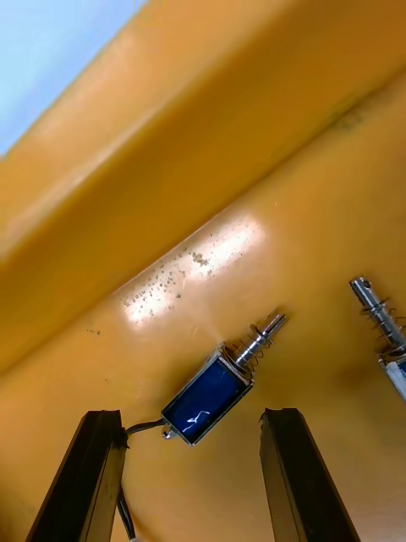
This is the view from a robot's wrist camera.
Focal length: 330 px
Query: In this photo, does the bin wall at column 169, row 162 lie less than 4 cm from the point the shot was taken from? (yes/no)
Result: No.
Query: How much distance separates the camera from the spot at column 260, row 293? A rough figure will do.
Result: That's 11 cm.
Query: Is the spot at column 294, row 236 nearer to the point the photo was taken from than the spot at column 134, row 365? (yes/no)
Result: Yes.
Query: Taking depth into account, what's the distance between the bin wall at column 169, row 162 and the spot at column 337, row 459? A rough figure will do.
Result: About 11 cm.
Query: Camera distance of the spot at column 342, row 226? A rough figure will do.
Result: Close to 10 cm.
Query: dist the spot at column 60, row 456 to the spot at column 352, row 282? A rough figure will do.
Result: Just about 14 cm.
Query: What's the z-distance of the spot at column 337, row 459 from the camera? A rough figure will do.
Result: That's 11 cm.
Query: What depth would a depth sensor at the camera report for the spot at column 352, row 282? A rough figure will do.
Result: Roughly 10 cm from the viewpoint.
